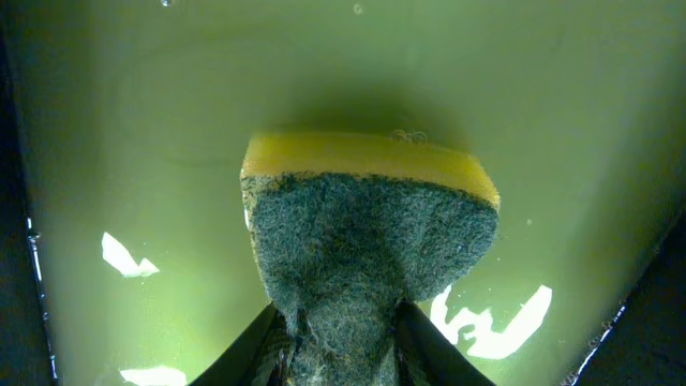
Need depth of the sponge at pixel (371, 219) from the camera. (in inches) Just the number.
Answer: 2.8
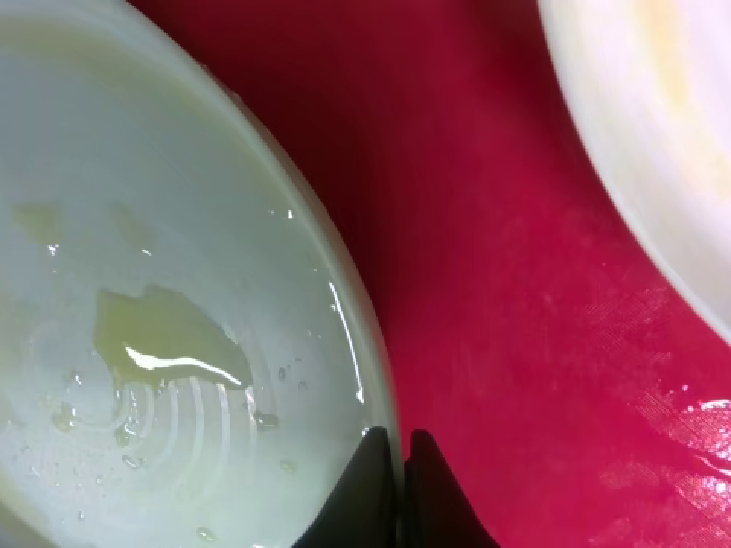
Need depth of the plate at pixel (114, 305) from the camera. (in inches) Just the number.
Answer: 4.5
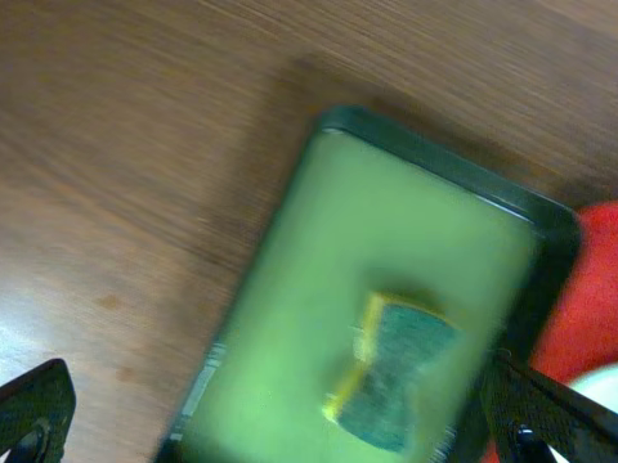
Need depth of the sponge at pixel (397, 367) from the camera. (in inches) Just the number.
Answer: 10.6
